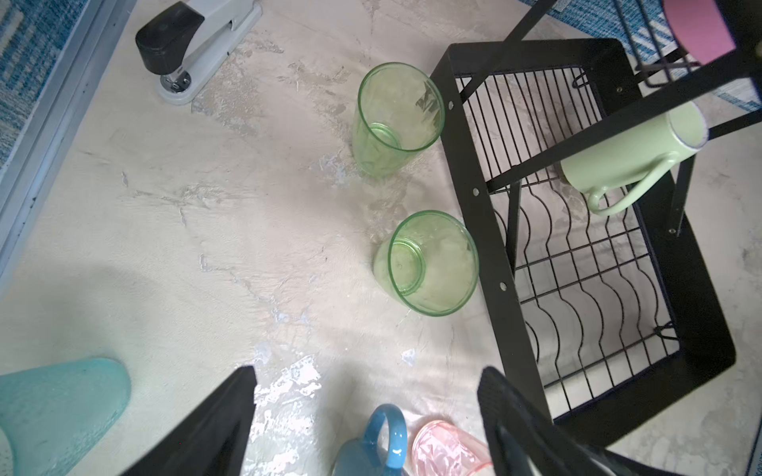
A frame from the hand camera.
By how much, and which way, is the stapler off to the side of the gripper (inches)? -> 6.6 in to the left
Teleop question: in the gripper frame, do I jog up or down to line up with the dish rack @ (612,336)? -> down
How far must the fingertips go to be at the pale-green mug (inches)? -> 14.7 in
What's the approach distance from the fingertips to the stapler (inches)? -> 9.3 in
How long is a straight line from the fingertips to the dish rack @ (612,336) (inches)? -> 16.8 in
